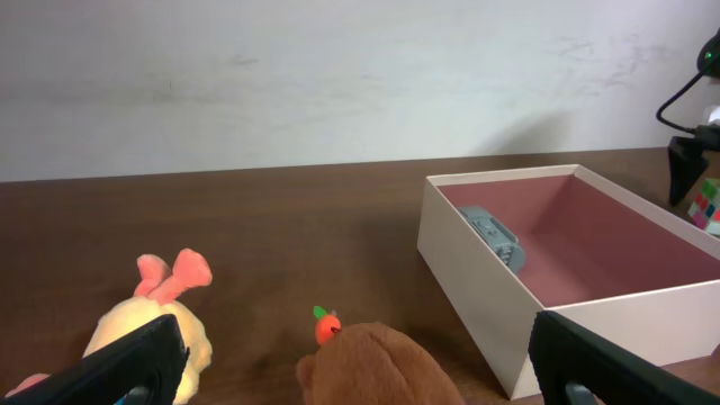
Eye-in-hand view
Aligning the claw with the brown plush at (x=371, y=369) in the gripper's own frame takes 0.6 centimetres right and 8.7 centimetres down.
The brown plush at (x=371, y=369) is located 10.6 centimetres from the end effector's fingertips.
